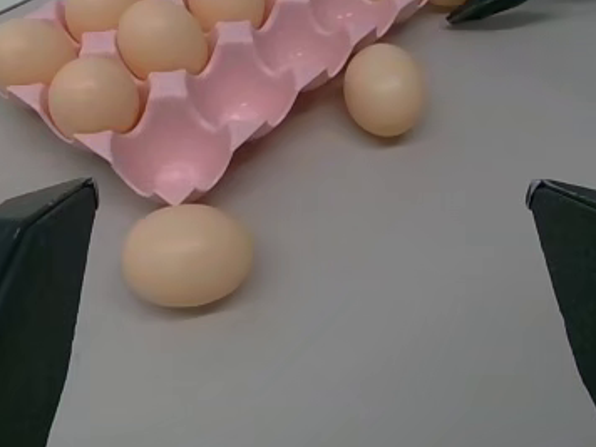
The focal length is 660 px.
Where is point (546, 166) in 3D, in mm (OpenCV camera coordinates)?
(113, -26, 308)

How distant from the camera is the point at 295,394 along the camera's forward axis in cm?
22.8

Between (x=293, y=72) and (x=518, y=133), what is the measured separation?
113 millimetres

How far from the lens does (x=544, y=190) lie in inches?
4.10

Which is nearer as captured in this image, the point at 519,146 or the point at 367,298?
the point at 367,298

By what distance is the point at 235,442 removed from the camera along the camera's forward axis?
0.216 metres

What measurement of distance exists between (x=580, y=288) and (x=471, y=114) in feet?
0.804

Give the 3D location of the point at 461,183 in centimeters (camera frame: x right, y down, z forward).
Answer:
(7.2, -1.8, 29.8)

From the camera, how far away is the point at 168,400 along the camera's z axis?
0.222m

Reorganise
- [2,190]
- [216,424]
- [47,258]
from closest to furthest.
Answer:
1. [47,258]
2. [216,424]
3. [2,190]

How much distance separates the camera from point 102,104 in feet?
0.863

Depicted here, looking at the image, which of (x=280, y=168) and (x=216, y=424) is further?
(x=280, y=168)

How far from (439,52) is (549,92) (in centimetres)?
6.0

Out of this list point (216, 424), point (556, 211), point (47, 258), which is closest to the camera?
point (47, 258)

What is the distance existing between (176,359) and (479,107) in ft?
0.645

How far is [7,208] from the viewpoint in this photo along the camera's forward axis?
0.082 metres

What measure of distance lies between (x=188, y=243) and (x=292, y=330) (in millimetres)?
50

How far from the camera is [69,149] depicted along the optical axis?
0.949ft

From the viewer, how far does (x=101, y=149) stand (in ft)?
0.836

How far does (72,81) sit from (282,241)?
107 millimetres

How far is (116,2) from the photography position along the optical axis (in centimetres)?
29.3

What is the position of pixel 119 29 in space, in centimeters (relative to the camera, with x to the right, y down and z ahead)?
(-7.9, -8.6, 28.2)

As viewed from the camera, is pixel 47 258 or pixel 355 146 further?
pixel 355 146
